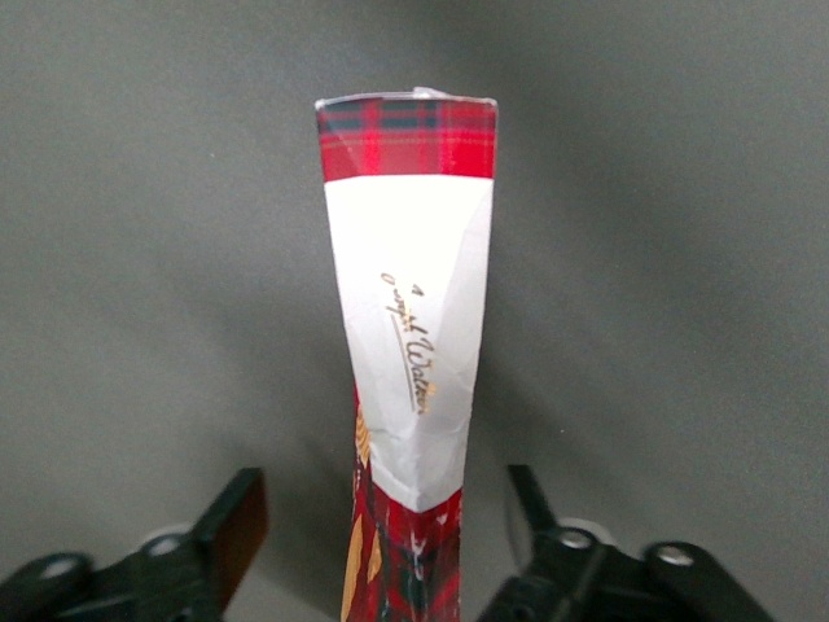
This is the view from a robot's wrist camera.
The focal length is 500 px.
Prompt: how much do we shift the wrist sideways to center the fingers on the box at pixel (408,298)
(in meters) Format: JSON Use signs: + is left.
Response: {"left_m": -0.010}

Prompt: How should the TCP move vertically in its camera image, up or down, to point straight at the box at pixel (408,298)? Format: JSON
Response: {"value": "up"}

